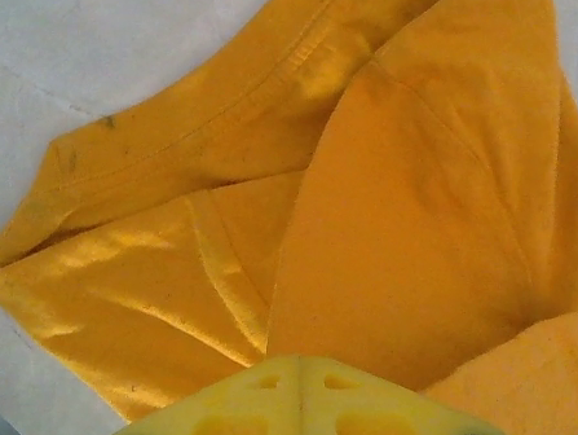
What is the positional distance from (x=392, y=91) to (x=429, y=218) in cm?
5.1

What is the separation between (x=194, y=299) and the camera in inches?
7.69

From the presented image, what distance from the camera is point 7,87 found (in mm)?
190

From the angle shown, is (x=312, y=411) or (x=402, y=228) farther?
(x=402, y=228)

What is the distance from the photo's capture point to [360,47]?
0.197 meters

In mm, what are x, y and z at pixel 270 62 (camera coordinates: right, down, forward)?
(-7, -60, 194)

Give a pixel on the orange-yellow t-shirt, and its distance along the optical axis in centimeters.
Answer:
(435, 216), 19.5 centimeters

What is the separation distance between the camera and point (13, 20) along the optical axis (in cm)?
18.8

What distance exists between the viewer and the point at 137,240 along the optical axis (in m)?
0.192

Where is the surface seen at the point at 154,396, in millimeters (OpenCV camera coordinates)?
(-51, 68, 196)

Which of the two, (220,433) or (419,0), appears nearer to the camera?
(220,433)

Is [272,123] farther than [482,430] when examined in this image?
Yes

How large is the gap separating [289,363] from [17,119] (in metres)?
0.159

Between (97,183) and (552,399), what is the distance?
18.2cm

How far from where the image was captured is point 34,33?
0.189 m

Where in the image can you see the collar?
(241, 92)

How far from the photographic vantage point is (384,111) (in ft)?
0.636

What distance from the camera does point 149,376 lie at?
19.6 cm

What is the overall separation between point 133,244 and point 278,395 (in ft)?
0.429
